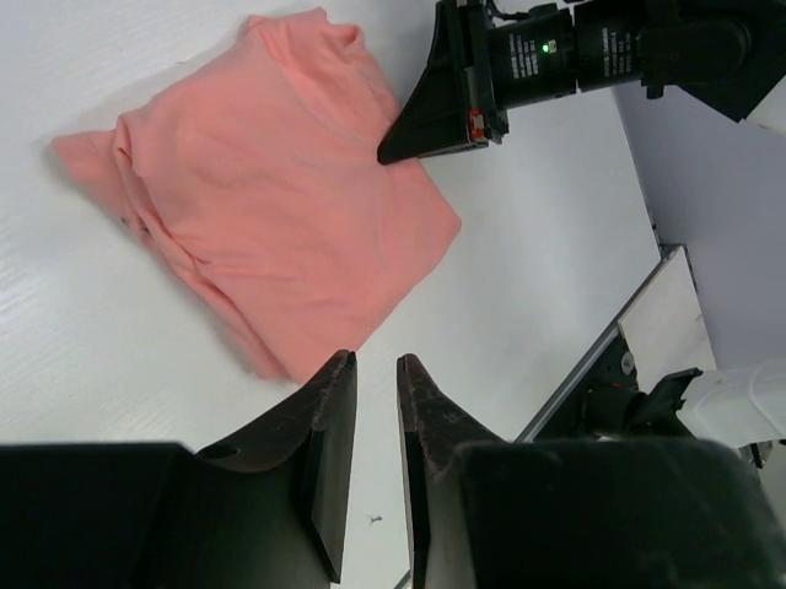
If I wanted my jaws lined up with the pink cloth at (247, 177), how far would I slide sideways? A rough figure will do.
left 9 cm
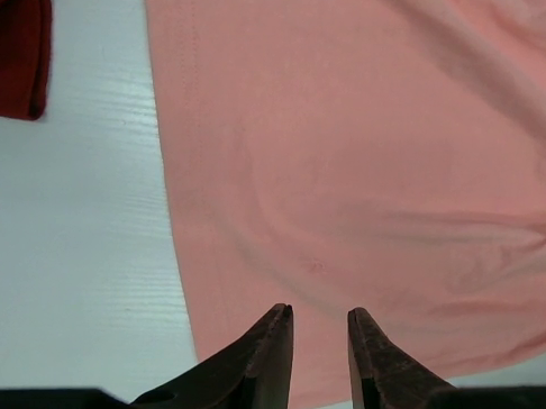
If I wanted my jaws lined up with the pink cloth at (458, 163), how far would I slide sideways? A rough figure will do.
right 8 cm
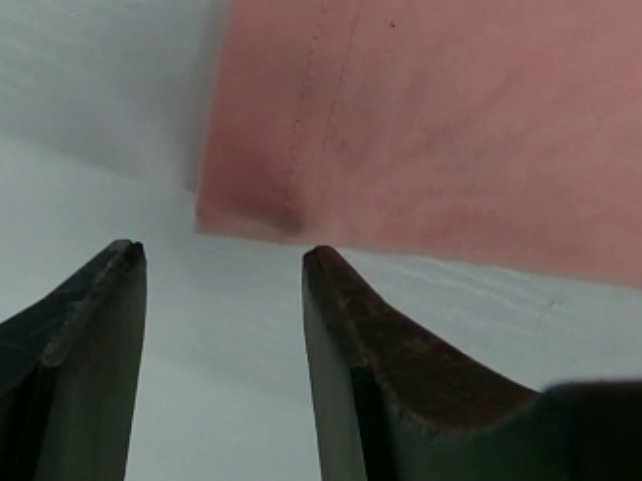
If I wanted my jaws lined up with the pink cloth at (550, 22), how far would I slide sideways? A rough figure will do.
right 6 cm
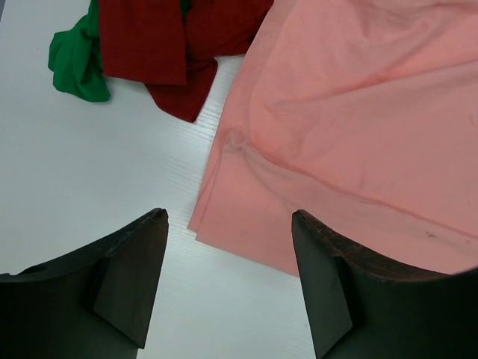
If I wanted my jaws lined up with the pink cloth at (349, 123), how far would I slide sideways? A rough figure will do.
right 12 cm
